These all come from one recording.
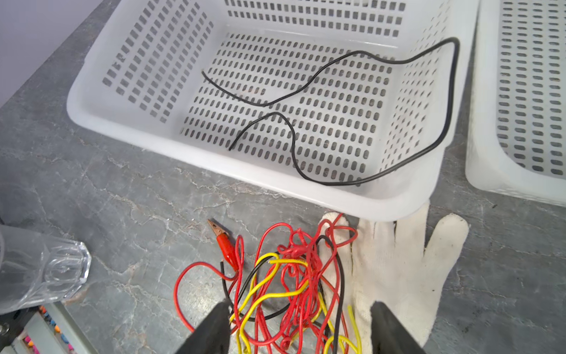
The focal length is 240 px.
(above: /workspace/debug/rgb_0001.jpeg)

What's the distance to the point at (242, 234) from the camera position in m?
0.277
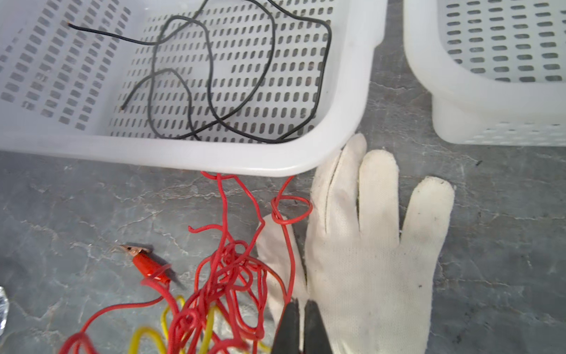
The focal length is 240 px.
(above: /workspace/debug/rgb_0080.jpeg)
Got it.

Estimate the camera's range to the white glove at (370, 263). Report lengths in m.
0.161
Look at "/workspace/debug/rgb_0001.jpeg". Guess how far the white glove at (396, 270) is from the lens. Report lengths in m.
0.215
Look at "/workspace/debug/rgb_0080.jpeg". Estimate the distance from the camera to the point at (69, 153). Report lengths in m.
0.142
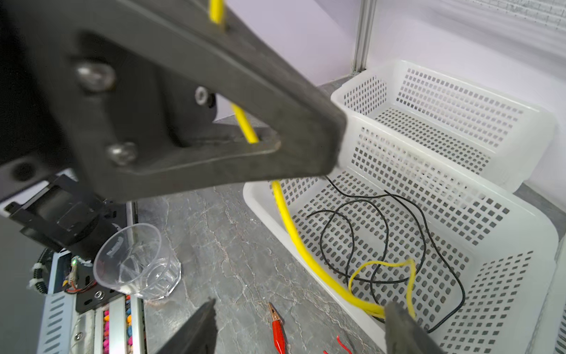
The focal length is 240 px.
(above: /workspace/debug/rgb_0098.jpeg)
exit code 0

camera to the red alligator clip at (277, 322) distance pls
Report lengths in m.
0.329
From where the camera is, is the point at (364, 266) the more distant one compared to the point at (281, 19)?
nope
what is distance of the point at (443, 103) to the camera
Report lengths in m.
0.531
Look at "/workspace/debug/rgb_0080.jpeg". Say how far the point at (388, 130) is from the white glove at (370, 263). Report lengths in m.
0.103
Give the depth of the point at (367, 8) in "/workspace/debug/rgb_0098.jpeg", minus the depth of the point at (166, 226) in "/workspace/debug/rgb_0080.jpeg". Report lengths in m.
0.445
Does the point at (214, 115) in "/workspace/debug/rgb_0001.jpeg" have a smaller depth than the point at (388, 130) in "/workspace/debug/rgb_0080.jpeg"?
nope
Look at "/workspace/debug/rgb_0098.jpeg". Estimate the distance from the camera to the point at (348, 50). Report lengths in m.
0.761
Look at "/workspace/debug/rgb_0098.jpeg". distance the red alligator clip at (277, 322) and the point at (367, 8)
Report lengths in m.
0.781
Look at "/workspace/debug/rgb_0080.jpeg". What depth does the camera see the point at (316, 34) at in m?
0.240
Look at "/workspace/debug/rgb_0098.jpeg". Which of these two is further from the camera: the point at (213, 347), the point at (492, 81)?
point at (492, 81)
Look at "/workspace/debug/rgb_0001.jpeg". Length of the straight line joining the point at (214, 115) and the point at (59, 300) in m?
0.274
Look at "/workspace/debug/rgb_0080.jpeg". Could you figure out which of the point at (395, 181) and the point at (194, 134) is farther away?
point at (194, 134)
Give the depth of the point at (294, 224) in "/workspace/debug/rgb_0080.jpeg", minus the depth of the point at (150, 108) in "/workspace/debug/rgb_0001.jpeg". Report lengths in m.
-0.118
